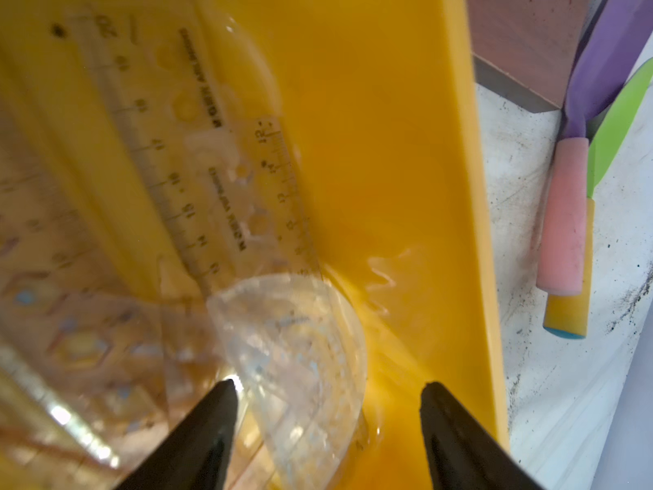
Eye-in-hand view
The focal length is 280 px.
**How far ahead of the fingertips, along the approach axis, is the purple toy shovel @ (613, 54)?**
About 162 millimetres.

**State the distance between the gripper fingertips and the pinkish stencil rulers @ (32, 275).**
About 96 millimetres.

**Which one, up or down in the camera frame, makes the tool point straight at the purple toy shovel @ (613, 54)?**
Up.

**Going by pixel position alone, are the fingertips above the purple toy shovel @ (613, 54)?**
No.

